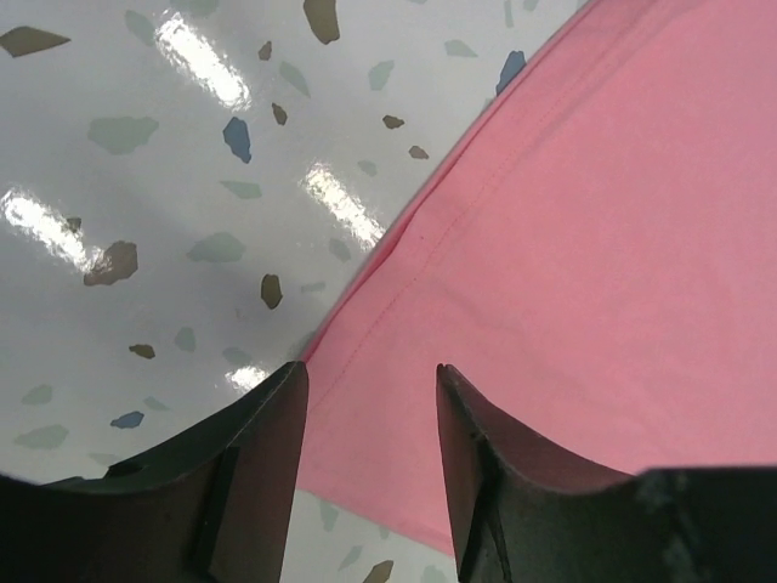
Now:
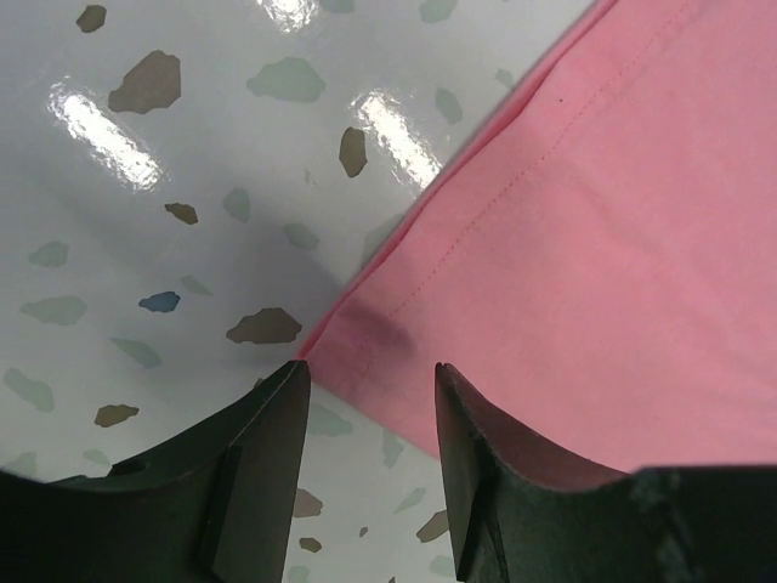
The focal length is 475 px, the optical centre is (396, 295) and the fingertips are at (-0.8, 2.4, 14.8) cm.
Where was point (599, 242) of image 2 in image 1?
[471, 331]
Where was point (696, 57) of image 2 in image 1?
[519, 194]
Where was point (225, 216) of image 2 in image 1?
[176, 349]
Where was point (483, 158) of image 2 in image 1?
[371, 283]
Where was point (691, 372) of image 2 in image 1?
[568, 420]
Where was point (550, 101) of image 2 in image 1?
[414, 239]
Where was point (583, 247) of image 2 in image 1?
[459, 336]
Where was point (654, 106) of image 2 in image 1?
[495, 230]
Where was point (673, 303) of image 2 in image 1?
[541, 368]
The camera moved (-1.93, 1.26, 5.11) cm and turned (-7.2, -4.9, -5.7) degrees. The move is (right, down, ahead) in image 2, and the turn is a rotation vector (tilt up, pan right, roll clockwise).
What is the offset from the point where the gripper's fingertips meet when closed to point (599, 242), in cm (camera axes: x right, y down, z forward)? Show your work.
Same point in image 1: (471, 331)
Lens distortion: small
Without the rotation = (471, 331) rotated by (7.2, 4.9, 5.7) degrees = (512, 281)
Disparity in x = 512 − 599 = -87 px
Pixels from centre = 512 − 396 = 116 px
Depth = (focal length × move right − pixels from centre × move ahead) / disparity = (475 × (-1.93) − 116 × 5.11) / (-87) = (-916.75 − 592.76) / (-87) = -1509.51 / (-87) = 17.4 cm
Right of the camera = (x − centre x) × depth / focal length = (599 − 396) × 17.4 / 475 = 7.4 cm
Down from the camera = (y − centre y) × depth / focal length = (242 − 295) × 17.4 / 475 = -1.9 cm
From the fingertips = (right, down, depth) − fingertips = (7.4, -1.9, 17.4) − (-0.8, 2.4, 14.8) = (8.2, -4.3, 2.6) cm
Between the fingers? no
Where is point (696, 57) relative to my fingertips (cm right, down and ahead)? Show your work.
Same point in image 1: (519, 194)
Lens distortion: small
Without the rotation = (519, 194) rotated by (7.2, 4.9, 5.7) degrees = (582, 142)
Disparity in x = 582 − 696 = -114 px
Pixels from centre = 582 − 396 = 186 px
Depth = (focal length × move right − pixels from centre × move ahead) / disparity = (475 × (-1.93) − 186 × 5.11) / (-114) = (-916.75 − 950.46) / (-114) = -1867.21 / (-114) = 16.4 cm
Right of the camera ≈ 10.5 cm
Down from the camera ≈ -8.3 cm
From the fingertips = (right, down, depth) − fingertips = (10.5, -8.3, 16.4) − (-0.8, 2.4, 14.8) = (11.3, -10.7, 1.6) cm
Between the fingers? no
